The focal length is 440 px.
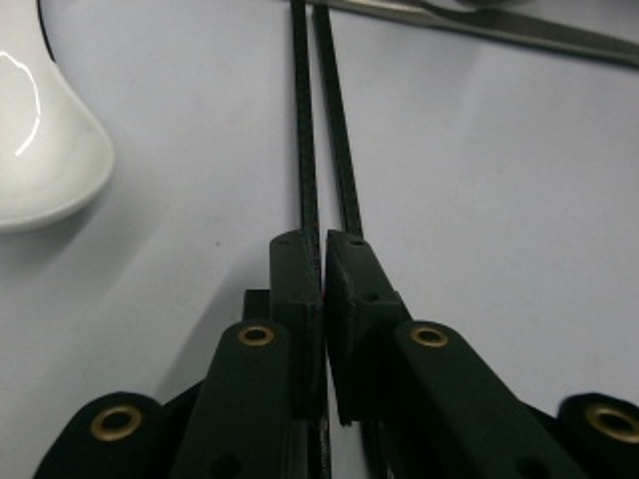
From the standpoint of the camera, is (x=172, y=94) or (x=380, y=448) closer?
(x=380, y=448)

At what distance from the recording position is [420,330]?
73mm

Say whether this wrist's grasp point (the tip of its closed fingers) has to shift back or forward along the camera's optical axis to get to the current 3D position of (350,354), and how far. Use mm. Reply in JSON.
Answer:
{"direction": "back", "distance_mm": 37}

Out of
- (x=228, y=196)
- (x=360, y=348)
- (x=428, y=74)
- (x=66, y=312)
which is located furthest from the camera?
(x=428, y=74)

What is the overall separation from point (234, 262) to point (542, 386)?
0.089m

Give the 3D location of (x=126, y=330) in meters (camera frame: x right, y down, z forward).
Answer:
(-0.048, 0.023, 0.103)

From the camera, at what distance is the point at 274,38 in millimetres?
170

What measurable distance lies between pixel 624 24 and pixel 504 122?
11.1 centimetres

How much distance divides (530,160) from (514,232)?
0.115 ft

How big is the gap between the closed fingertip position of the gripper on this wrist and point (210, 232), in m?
0.032

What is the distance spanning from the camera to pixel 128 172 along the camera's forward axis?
12.6 centimetres

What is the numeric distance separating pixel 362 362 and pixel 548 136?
0.139 metres

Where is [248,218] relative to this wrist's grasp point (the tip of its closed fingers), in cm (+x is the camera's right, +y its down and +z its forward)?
(-2.0, -1.4, 1.3)

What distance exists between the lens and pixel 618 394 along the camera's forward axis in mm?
125

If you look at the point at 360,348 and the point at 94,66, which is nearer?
the point at 360,348

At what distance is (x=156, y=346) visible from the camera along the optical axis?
0.103 metres

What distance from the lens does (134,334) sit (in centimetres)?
10.3

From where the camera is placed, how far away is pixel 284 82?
15.9cm

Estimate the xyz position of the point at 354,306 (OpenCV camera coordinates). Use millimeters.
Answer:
(6, 12, 76)

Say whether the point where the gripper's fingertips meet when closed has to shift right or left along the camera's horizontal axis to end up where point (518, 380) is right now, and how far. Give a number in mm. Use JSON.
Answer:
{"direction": "right", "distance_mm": 54}

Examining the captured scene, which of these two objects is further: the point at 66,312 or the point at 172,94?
the point at 172,94

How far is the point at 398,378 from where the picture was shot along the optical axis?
6.9 cm

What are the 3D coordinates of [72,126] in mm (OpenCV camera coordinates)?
(-71, -32, 118)

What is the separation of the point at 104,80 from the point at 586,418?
6.13 inches

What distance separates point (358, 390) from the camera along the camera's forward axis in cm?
7.7

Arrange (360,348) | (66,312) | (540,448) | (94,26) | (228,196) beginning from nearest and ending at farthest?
(540,448) < (360,348) < (66,312) < (228,196) < (94,26)
